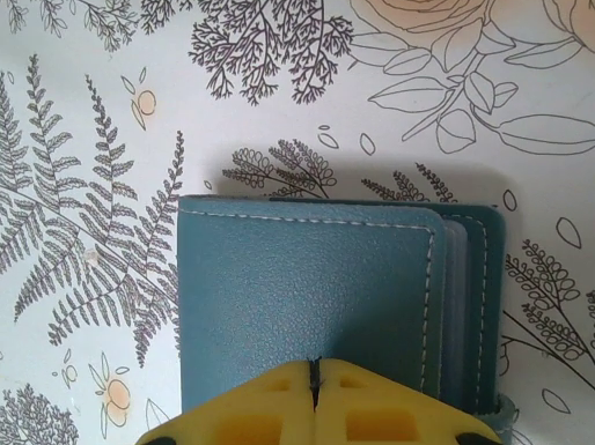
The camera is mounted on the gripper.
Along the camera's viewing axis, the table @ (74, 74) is 15.2 cm out.
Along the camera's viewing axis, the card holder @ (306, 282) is 9.8 cm out.
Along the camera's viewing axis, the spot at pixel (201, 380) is 11.6 cm out.
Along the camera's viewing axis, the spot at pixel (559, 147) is 9.1 cm out.
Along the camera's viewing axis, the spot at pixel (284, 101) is 11.8 cm out.
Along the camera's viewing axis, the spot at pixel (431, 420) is 6.7 cm out.
